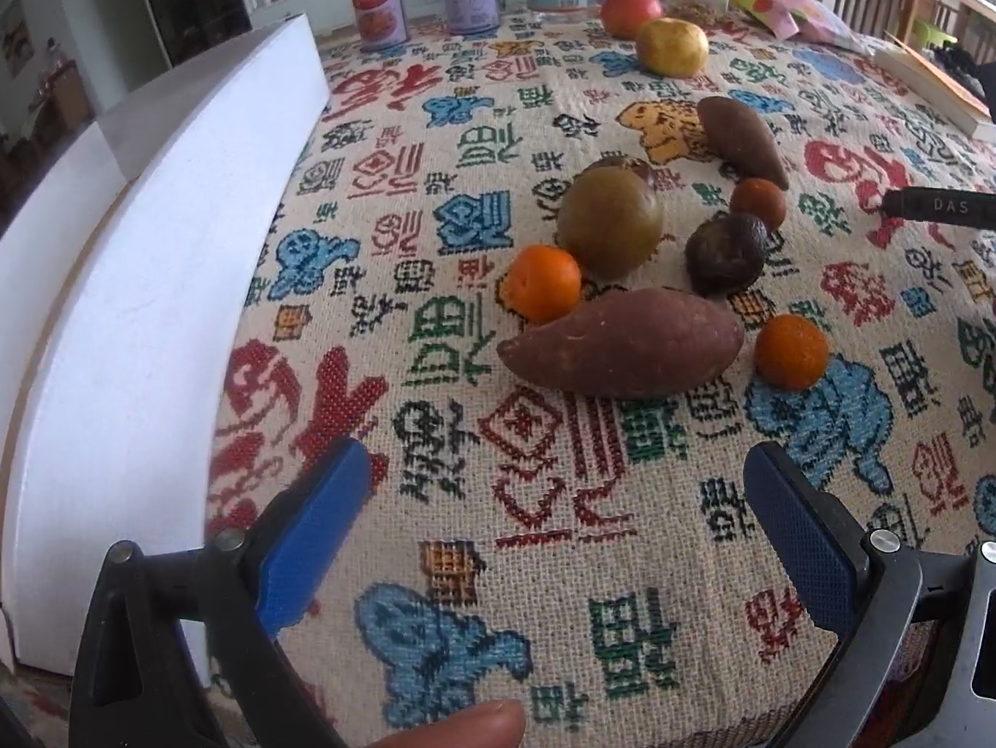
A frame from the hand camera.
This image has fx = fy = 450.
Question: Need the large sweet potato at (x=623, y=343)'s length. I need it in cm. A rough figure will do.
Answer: 9 cm

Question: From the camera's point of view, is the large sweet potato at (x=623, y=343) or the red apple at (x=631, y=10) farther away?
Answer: The red apple

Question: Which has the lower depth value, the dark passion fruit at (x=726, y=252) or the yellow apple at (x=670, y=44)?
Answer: The dark passion fruit

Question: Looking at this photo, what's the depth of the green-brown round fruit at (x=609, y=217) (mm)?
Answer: 188 mm

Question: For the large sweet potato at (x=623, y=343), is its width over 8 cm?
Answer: No

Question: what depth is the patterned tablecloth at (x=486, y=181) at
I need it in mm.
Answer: 270 mm

